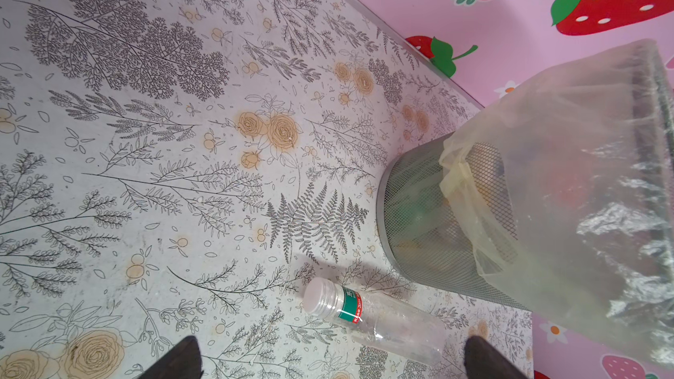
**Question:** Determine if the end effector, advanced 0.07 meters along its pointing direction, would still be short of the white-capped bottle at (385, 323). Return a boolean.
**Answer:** true

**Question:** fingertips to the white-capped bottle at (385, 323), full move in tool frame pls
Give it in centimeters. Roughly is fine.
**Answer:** right 6 centimeters, down 18 centimeters, forward 15 centimeters

